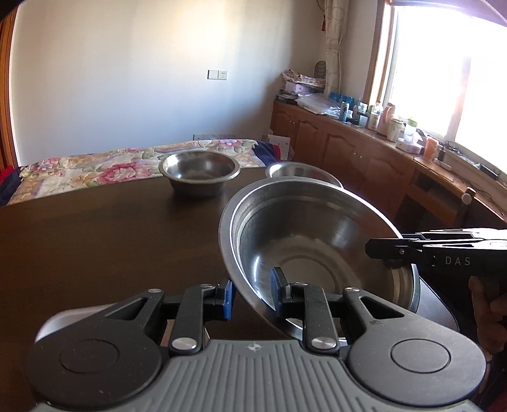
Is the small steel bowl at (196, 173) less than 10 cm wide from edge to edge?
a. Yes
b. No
b. No
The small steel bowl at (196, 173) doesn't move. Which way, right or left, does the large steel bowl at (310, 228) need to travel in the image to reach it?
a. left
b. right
a. left
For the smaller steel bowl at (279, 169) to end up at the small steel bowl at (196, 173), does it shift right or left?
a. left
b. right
a. left
